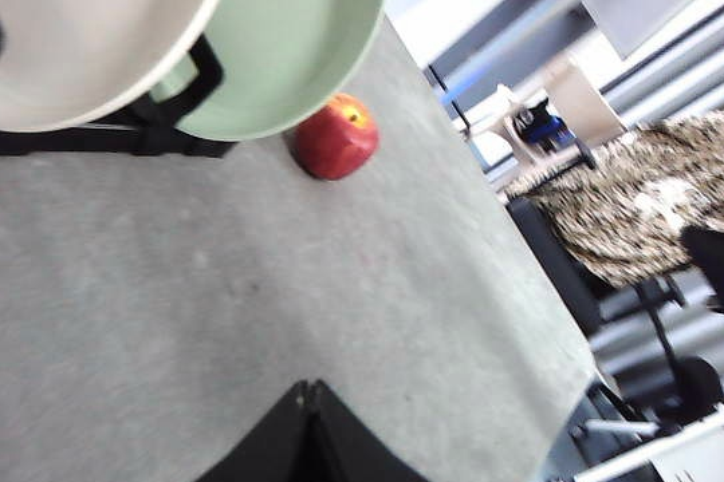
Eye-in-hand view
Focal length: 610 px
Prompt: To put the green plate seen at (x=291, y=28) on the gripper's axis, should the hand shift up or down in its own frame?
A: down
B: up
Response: B

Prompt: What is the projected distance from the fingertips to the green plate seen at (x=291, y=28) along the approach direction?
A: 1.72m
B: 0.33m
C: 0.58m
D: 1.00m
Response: B

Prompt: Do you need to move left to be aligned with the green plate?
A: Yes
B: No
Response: A

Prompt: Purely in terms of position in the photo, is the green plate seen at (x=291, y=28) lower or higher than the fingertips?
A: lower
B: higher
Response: B

